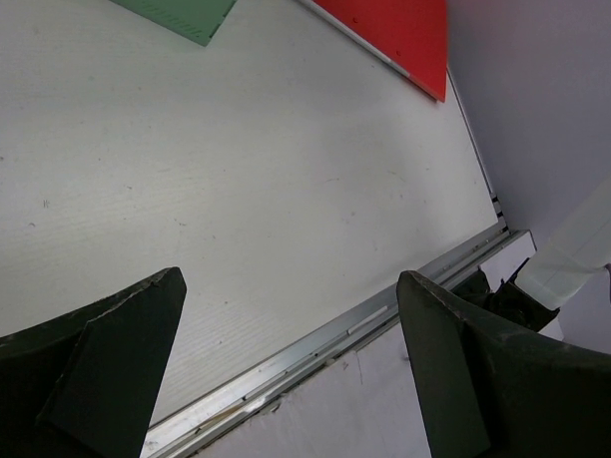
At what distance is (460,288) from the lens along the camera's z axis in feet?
1.946

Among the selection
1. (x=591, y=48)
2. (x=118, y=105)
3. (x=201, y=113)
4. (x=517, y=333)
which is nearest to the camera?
(x=517, y=333)

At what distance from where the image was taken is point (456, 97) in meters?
0.721

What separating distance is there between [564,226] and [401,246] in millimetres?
195

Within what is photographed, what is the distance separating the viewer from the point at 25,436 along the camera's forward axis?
0.069 m

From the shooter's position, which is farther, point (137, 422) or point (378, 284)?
point (378, 284)

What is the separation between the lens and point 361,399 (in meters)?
0.455

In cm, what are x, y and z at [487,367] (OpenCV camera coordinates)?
(3.6, 2.7, 7.7)

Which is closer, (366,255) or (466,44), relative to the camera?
(366,255)

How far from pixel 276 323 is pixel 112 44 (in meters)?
0.315

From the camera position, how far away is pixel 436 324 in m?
0.106

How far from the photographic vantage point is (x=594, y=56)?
0.595m

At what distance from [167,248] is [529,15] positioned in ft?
2.211

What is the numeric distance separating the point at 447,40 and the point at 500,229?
352 millimetres

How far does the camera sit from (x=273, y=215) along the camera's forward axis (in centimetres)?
43.3

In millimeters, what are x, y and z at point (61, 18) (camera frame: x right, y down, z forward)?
(-216, -186, 343)

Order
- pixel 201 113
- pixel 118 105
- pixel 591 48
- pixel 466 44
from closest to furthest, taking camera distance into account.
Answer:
pixel 118 105 < pixel 201 113 < pixel 591 48 < pixel 466 44

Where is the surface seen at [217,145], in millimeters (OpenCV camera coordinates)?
(-92, -87, 409)

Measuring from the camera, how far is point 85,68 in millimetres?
347

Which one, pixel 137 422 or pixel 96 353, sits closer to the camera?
pixel 96 353

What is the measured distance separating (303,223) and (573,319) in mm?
611

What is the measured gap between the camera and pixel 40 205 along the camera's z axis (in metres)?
0.310

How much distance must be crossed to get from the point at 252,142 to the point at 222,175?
5.6 cm
